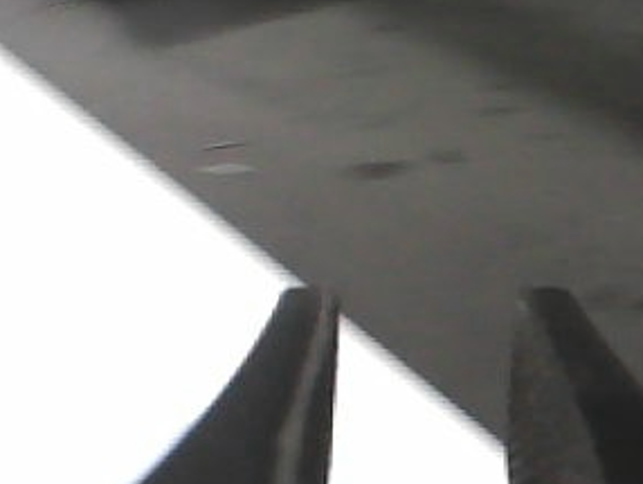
Q: What's the z-distance of the spot at pixel column 313, row 368 from the camera?
Options: 2.8 centimetres | 5.3 centimetres | 10.3 centimetres
A: 10.3 centimetres
Q: Is the spot at pixel column 500, row 482 out past 20 centimetres from the camera?
Options: No | Yes
A: Yes
Q: Would the spot at pixel column 203, row 217 be more than 30 centimetres from the camera in this shot?
Options: No | Yes
A: Yes
Q: Is the spot at pixel column 304, row 122 more in the foreground than the spot at pixel column 408, row 273?
Options: Yes | No
A: No
Q: What is the distance between the camera and the spot at pixel column 374, row 64?
Options: 309.9 centimetres | 63.6 centimetres | 182.8 centimetres | 107.8 centimetres
A: 63.6 centimetres
Q: How far is the spot at pixel column 304, row 122 away from the spot at pixel column 203, row 217?
Options: 9.4 centimetres | 31.5 centimetres | 17.2 centimetres
A: 9.4 centimetres
Q: What's the range from the camera to the spot at pixel column 104, row 7?
Options: 123.8 centimetres | 72.2 centimetres | 212.2 centimetres | 42.1 centimetres
A: 72.2 centimetres
